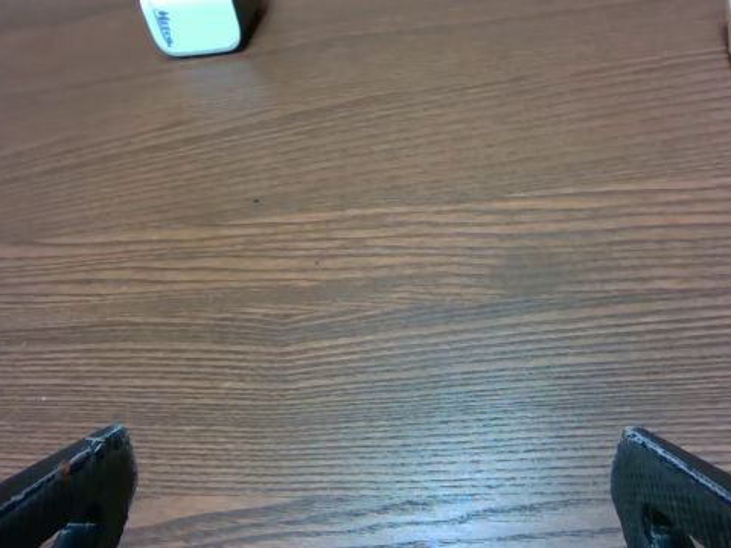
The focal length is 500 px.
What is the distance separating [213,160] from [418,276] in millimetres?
189

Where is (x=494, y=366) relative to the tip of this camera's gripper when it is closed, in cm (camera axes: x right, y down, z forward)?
(5.7, 0.7, 12.6)

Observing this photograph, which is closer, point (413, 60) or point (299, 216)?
point (299, 216)

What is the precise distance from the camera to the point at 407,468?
7.91 inches

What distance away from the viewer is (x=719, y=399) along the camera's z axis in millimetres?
193

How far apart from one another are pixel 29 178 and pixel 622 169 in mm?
428

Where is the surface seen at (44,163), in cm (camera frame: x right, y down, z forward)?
(-26.0, -9.0, 40.0)

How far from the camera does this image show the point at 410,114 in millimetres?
346

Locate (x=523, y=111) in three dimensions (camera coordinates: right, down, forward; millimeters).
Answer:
(105, -107, 325)

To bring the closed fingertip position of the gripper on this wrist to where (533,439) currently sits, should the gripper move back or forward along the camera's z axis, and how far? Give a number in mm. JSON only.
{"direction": "forward", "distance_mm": 103}

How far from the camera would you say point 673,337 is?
0.21 m

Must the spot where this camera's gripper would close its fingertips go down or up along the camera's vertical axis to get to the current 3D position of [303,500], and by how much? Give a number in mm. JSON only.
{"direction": "down", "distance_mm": 58}

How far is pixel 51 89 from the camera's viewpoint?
48.6 cm

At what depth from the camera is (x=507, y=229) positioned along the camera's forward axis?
0.876 feet

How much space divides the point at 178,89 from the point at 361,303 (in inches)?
11.79

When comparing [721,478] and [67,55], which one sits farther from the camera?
[67,55]

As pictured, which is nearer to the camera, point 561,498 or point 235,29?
point 561,498

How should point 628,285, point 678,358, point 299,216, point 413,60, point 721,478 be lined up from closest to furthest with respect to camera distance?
point 721,478
point 678,358
point 628,285
point 299,216
point 413,60

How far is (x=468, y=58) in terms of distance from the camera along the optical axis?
378 millimetres

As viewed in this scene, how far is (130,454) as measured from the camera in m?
0.10

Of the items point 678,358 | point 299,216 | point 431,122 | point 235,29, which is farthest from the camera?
point 235,29

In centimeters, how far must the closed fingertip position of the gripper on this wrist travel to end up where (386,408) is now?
12.6

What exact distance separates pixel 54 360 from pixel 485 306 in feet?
0.77

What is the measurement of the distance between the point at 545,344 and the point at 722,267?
0.09m

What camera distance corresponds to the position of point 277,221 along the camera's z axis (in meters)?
0.30

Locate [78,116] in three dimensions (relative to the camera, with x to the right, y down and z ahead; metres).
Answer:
(-0.256, -0.141, 0.439)
